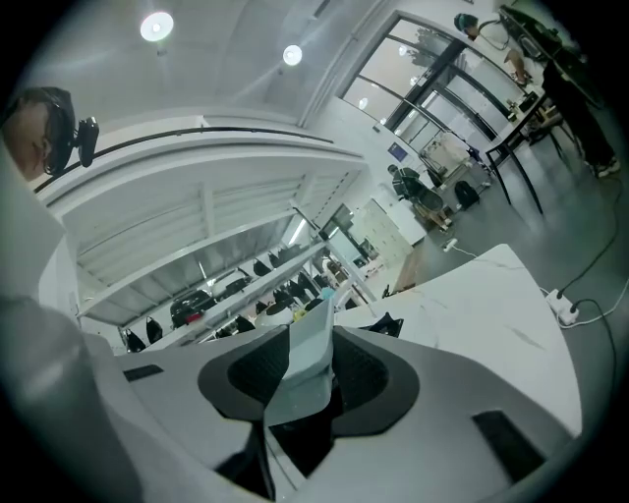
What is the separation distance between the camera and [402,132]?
2.707 meters

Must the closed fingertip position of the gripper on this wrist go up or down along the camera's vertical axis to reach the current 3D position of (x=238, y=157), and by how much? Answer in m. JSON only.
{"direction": "up", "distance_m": 1.024}

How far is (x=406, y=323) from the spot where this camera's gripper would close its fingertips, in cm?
29.4

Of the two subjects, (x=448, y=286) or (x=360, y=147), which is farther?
(x=360, y=147)

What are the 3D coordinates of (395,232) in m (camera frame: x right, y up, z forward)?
(1.975, 0.452, 3.289)

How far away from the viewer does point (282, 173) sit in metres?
2.312

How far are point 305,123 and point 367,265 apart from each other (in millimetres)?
4633

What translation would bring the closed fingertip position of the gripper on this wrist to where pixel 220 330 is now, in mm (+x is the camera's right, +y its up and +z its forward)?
(-817, -655, 1001)

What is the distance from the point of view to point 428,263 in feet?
6.215

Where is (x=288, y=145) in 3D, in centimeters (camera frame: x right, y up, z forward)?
(-36.6, 155.6, 191.3)

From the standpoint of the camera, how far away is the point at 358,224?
12.618ft

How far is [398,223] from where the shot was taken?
318.9cm

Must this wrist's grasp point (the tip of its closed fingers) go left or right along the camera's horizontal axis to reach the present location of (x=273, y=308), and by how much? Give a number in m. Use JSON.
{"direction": "left", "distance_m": 0.279}

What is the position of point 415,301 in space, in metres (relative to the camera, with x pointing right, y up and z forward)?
(0.257, -0.126, 0.322)

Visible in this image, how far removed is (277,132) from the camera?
8.307 feet

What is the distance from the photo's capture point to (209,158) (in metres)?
1.117

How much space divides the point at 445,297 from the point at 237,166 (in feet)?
6.149

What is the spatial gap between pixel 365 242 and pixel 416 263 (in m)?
1.847

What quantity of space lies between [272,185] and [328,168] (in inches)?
43.21

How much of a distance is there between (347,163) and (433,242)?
7.588 ft

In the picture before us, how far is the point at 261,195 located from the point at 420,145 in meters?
3.712

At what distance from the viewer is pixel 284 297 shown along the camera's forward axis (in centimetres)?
152.9

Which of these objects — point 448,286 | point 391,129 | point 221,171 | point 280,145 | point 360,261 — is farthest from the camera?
point 360,261

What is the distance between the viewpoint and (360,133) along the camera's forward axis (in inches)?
126.30

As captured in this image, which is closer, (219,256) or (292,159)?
(219,256)

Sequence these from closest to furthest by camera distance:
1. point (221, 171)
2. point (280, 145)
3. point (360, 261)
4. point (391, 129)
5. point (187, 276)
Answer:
point (187, 276)
point (221, 171)
point (280, 145)
point (391, 129)
point (360, 261)

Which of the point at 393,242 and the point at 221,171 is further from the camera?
the point at 393,242
